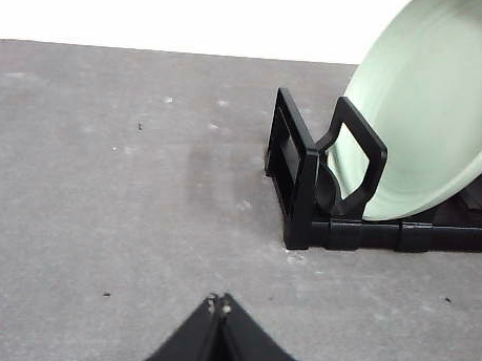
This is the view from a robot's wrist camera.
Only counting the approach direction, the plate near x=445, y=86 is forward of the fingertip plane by 238 mm.
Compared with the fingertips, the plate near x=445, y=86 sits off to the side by 162 mm right.
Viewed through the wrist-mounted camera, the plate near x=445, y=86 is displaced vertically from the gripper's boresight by 37 mm up.
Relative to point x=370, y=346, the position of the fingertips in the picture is higher.
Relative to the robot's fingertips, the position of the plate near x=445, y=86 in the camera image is higher.
